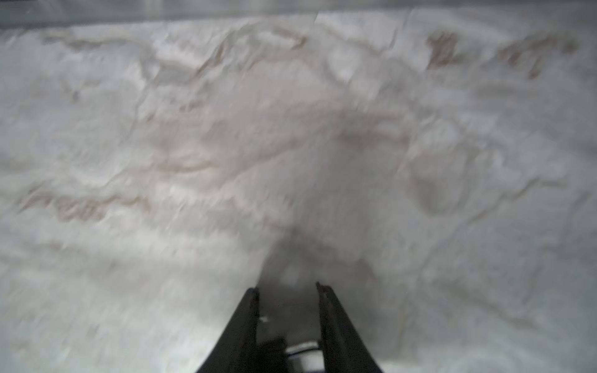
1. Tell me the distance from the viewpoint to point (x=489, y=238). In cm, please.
9.4cm.
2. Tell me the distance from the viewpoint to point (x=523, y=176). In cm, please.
9.6cm.
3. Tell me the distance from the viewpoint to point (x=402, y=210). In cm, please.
9.8cm.
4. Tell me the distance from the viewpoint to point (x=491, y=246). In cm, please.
9.4cm.
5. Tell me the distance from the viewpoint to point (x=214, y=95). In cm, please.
10.9cm.
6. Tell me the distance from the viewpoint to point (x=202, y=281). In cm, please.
10.0cm.
